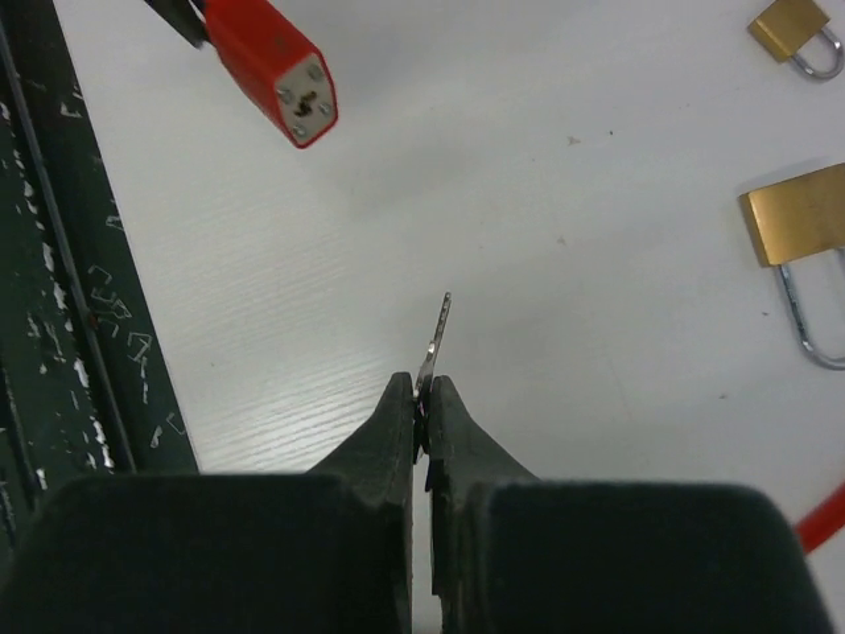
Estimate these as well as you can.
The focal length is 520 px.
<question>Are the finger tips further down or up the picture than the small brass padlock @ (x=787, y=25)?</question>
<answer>down</answer>
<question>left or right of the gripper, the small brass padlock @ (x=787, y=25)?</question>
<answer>right</answer>
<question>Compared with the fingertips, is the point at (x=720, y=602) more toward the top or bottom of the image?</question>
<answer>bottom</answer>
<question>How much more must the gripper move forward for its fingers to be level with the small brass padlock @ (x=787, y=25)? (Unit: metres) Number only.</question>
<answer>0.251</answer>
